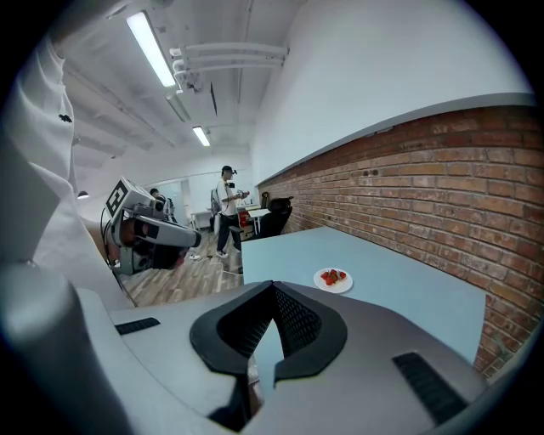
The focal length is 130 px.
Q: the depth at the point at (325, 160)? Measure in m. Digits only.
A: 1.040
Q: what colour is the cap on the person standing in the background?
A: black
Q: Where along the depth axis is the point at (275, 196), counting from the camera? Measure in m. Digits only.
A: 2.752
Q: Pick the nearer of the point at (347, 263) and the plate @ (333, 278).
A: plate @ (333, 278)
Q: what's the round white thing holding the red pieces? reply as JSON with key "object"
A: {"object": "plate"}
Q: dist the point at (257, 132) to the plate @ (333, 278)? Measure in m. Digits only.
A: 3.583
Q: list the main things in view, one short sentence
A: A gripper, a table with a plate of red food, a brick wall, ceiling lights, people and some equipment in the background.
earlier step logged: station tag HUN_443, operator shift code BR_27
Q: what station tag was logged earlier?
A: HUN_443
